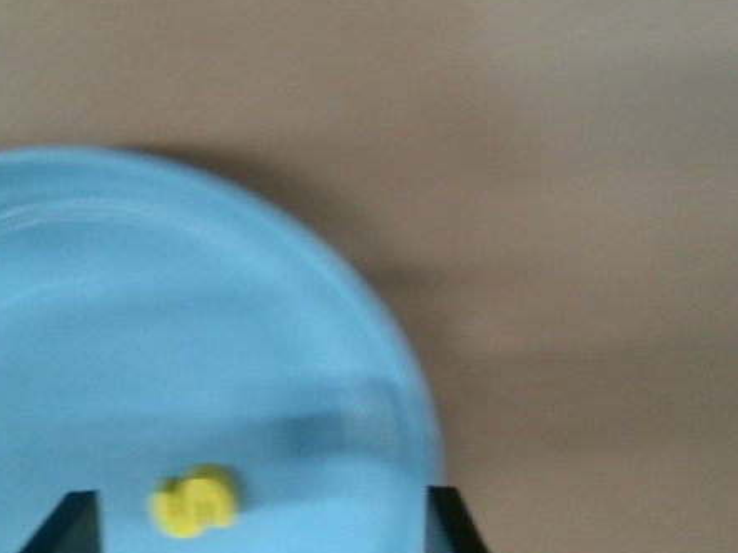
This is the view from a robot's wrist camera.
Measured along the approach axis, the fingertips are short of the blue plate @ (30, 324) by 1in.
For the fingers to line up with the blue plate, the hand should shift 3in left.
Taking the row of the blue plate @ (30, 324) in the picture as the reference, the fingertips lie below it.
